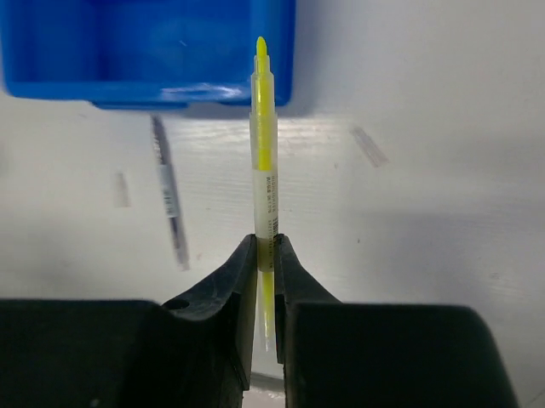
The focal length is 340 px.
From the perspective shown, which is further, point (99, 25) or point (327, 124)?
point (99, 25)

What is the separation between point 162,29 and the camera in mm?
282

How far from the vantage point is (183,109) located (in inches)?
11.47

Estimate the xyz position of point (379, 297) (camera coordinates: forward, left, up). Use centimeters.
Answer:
(26.9, -8.0, -7.8)

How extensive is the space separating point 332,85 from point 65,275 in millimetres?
338

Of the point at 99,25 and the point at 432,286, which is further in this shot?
the point at 99,25

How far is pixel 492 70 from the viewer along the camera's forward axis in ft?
0.738

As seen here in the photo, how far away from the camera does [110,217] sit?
33.1 cm

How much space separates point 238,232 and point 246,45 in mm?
155

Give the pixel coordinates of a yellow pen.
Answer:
[264, 144]

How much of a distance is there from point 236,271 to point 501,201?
0.717 feet

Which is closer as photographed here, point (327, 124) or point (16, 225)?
point (327, 124)

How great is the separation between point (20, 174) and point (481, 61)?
17.41 inches

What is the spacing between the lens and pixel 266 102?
11.6 cm

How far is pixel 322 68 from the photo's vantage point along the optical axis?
255 millimetres

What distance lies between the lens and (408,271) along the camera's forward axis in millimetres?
260

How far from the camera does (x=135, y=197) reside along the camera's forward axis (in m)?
0.320

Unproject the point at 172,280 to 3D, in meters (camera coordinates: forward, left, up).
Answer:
(0.322, 0.104, -0.077)
